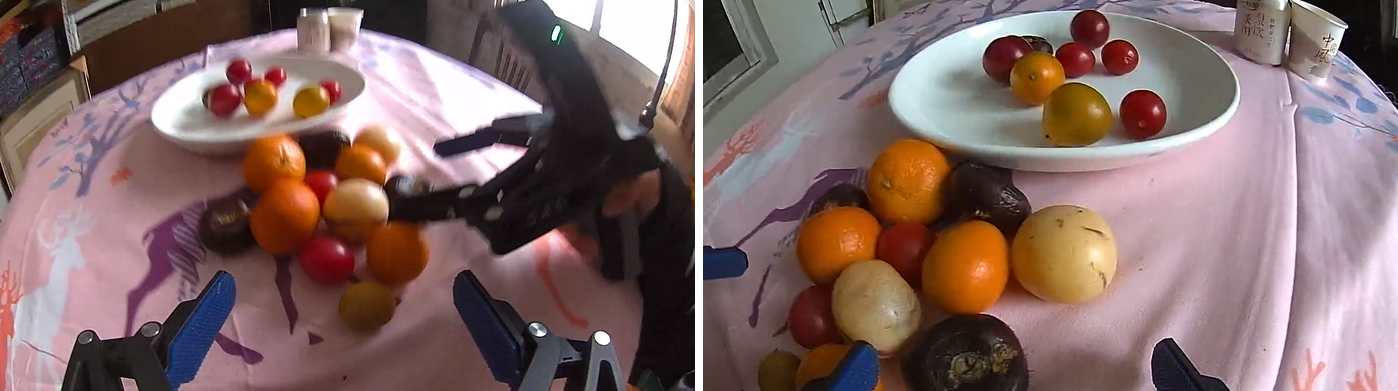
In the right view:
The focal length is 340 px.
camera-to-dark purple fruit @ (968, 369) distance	4.1 inches
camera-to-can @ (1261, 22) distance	8.9 inches
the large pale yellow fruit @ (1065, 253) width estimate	1.7 inches
